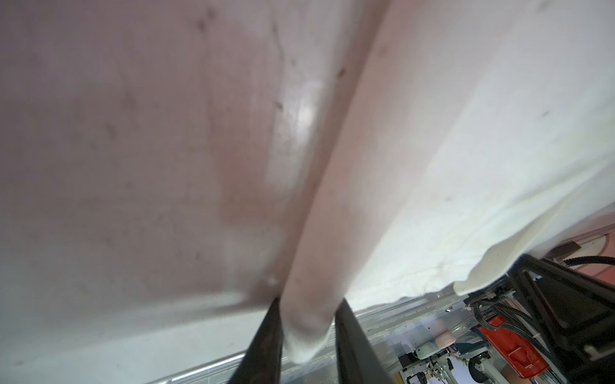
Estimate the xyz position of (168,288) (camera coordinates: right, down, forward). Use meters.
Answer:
(-0.041, 0.027, 0.063)

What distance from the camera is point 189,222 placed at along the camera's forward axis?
0.049 meters

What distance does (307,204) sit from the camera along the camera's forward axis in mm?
59

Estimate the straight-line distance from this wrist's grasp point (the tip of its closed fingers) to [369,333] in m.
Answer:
0.141

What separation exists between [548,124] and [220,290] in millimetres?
104

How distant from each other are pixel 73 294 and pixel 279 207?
53 millimetres

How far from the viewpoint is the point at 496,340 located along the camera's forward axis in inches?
21.93

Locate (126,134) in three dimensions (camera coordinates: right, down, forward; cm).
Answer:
(-2.9, -0.8, 3.3)

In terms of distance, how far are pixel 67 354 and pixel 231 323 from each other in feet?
0.162

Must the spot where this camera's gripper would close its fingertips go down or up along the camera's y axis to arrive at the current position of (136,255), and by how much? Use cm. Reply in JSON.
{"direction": "up", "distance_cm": 3.6}

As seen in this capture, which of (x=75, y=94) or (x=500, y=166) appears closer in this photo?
(x=75, y=94)

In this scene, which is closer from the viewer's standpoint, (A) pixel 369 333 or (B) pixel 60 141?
(B) pixel 60 141

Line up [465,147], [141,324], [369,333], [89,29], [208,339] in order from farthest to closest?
[369,333] → [208,339] → [141,324] → [465,147] → [89,29]

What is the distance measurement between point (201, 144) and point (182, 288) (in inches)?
1.90

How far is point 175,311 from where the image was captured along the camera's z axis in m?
0.072

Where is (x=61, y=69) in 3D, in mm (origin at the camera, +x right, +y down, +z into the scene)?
(-31, -14, 27)

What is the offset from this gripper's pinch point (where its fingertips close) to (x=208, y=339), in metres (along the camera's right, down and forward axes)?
(-0.044, 0.012, 0.002)

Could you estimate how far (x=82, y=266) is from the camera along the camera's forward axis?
4.7cm

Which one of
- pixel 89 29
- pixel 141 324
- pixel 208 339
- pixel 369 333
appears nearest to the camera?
pixel 89 29

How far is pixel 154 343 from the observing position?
0.266ft

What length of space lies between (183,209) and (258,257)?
0.029 m

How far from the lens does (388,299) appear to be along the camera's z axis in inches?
4.97

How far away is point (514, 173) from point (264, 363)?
89mm

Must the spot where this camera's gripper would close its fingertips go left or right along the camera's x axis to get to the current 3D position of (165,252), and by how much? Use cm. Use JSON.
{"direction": "left", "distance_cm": 3.5}

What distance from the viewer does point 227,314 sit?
86 mm

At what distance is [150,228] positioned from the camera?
0.047m
